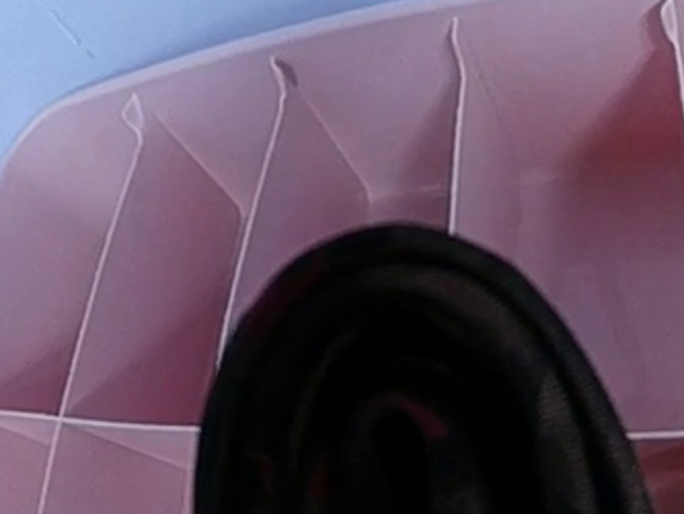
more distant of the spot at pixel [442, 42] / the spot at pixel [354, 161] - the spot at pixel [354, 161]
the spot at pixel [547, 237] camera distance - 220 mm
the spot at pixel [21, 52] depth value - 241 mm
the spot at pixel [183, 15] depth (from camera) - 272 mm
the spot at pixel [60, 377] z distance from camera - 253 mm
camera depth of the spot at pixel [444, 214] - 240 mm
